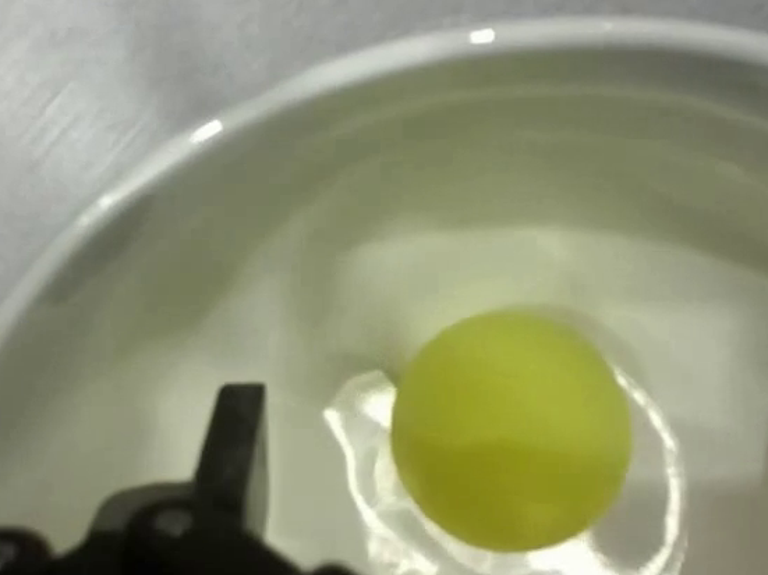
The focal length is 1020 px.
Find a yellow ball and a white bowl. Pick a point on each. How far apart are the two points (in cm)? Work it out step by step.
Yellow ball: at (512, 418), depth: about 15.9 cm
White bowl: at (679, 181), depth: about 15.2 cm
Difference across the image: about 4.3 cm
Depth difference = 15.9 - 15.2 = 0.7 cm
Distance = sqrt(difference across the image^2 + depth difference^2) = sqrt(4.3^2 + 0.7^2) = 4.4 cm
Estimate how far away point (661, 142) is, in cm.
14.1
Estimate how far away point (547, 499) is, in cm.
16.1
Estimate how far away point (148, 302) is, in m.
0.15
